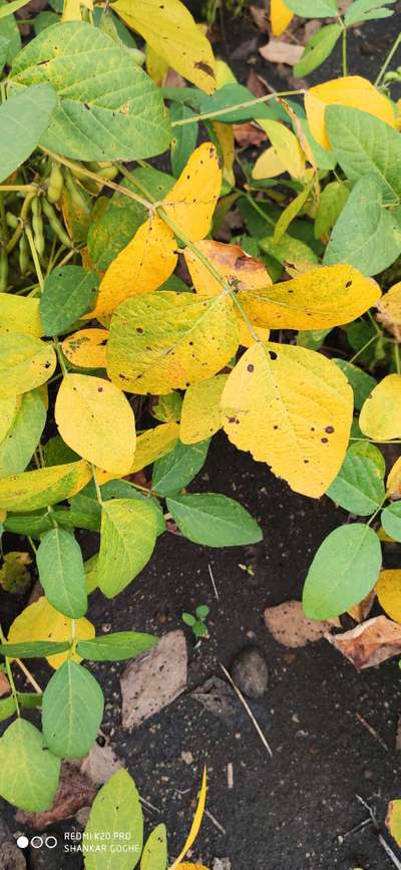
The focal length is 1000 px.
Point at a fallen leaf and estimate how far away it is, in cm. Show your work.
Pixel: (154, 679)
Edge pixels: (122, 727), (183, 634)
Apparent size = sqrt((183 - 122)**2 + (727 - 634)**2) = 111 px
Real size ~ 9.0 cm
Depth = focal length * real size / apparent size = 1000 * 9.0 / 111 = 81.1 cm
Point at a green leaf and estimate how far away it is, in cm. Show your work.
Pixel: (93, 95)
Edge pixels: (37, 37), (155, 154)
Apparent size = sqrt((155 - 37)**2 + (154 - 37)**2) = 166 px
Real size ~ 9.0 cm
Depth = focal length * real size / apparent size = 1000 * 9.0 / 166 = 54.2 cm
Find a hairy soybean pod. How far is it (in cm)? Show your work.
Pixel: (37, 226)
Edge pixels: (35, 197), (40, 256)
Apparent size = sqrt((40 - 35)**2 + (256 - 197)**2) = 59 px
Real size ~ 3.9 cm
Depth = focal length * real size / apparent size = 1000 * 3.9 / 59 = 66.1 cm
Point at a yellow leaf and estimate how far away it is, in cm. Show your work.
Pixel: (290, 412)
Edge pixels: (252, 346), (330, 483)
Apparent size = sqrt((330 - 252)**2 + (483 - 346)**2) = 158 px
Real size ~ 8.6 cm
Depth = focal length * real size / apparent size = 1000 * 8.6 / 158 = 54.4 cm
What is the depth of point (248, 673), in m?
0.813
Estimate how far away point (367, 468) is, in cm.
65.9
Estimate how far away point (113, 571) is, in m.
0.618
